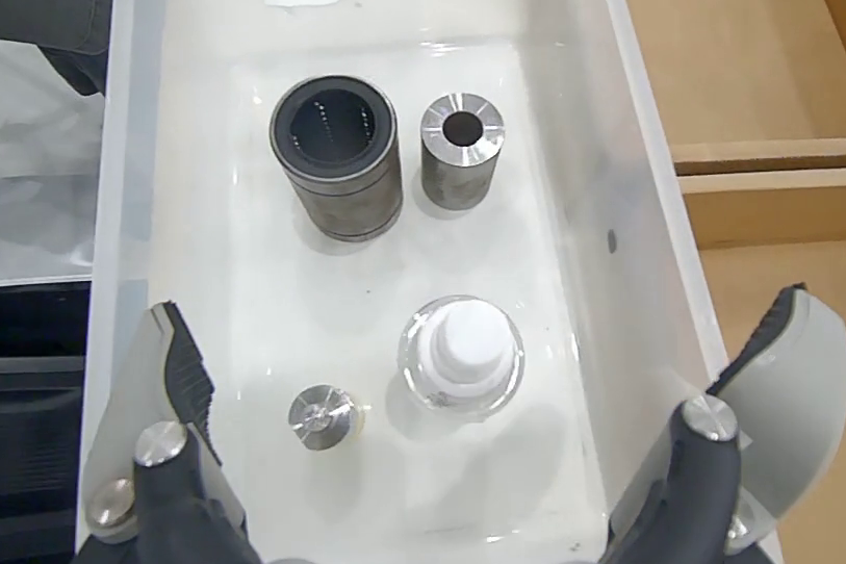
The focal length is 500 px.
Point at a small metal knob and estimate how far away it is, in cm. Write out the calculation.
Pixel: (323, 414)
Opposite edges: (295, 434), (351, 397)
Apparent span = √((351 - 295)² + (434 - 397)²) = 67 px
True span ≈ 2.4 cm
Depth = focal length × true span / apparent span = 500 × 2.4 / 67 = 17.9 cm
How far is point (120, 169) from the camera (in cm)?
16.3
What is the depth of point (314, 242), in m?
0.259
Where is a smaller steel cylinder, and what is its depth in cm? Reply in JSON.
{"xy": [460, 151], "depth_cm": 22.0}
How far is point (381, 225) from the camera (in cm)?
25.0
